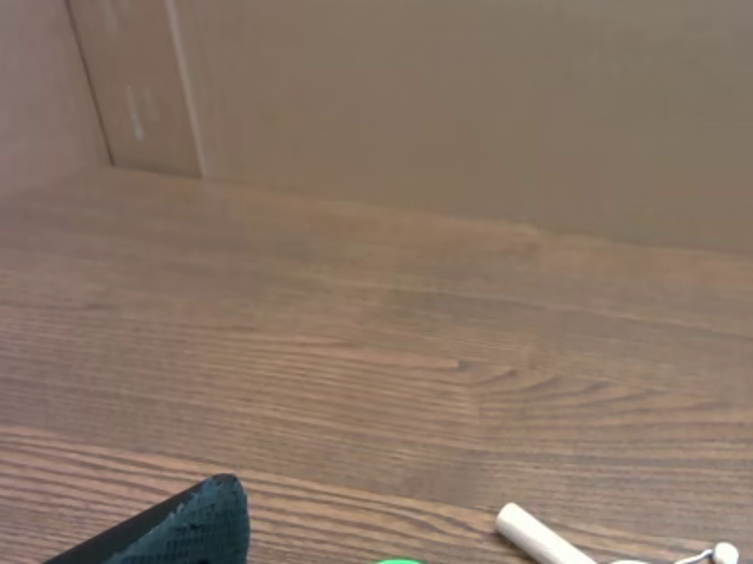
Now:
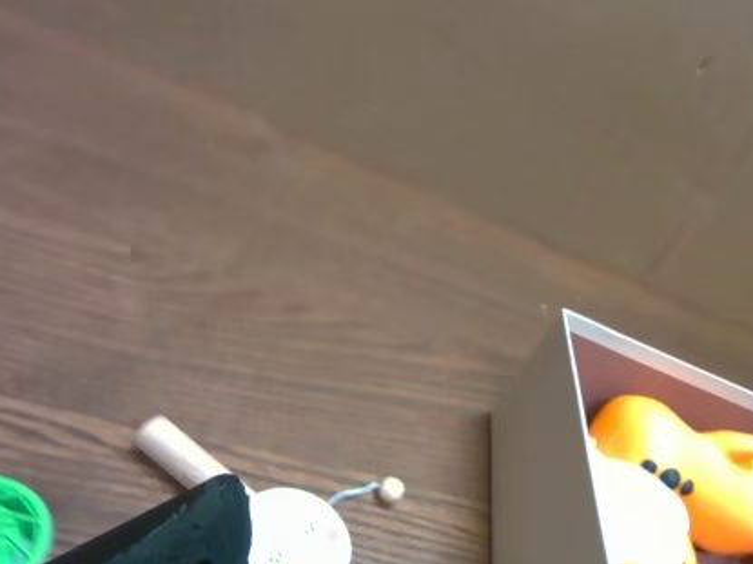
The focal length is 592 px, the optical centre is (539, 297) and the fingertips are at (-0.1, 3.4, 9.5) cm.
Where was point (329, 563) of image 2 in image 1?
out of view
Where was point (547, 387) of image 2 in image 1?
out of view
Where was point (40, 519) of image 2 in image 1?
out of view
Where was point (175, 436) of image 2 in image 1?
[524, 518]
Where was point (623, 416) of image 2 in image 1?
out of view
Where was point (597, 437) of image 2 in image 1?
out of view
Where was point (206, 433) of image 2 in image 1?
[547, 514]
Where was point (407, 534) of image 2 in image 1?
out of view
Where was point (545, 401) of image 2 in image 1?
out of view
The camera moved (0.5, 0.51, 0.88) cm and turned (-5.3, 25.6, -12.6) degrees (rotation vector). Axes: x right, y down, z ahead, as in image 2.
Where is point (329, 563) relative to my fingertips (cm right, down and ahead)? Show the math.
In image 1: out of view, so can't triangulate
Estimated depth: about 24.2 cm
Right of the camera: about -8.7 cm
Down from the camera: about 11.0 cm
From the fingertips = (right, down, depth) - fingertips = (-8.7, 11.0, 24.2) - (-0.1, 3.4, 9.5) = (-8.6, 7.6, 14.7) cm
Is that point where the fingertips would close? no
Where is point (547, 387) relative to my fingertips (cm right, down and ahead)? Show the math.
In image 1: out of view, so can't triangulate
Estimated depth: about 32.1 cm
Right of the camera = (x - centre x) * depth / focal length = (547 - 539) * 32.1 / 592 = 0.4 cm
Down from the camera = (y - centre y) * depth / focal length = (387 - 297) * 32.1 / 592 = 4.9 cm
From the fingertips = (right, down, depth) - fingertips = (0.4, 4.9, 32.1) - (-0.1, 3.4, 9.5) = (0.5, 1.5, 22.6) cm
Is that point where the fingertips would close? no
